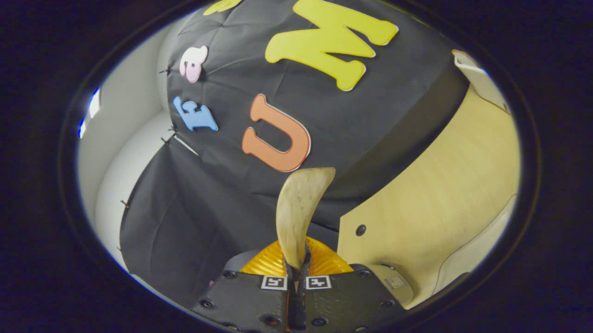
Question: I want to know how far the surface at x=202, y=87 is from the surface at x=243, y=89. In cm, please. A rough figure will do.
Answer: 24

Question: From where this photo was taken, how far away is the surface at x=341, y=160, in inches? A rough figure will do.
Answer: 24

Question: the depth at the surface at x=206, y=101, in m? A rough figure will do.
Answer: 0.55

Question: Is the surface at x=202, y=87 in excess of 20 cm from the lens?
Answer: Yep.

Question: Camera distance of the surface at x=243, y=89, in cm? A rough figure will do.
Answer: 47

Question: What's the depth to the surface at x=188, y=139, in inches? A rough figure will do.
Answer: 32

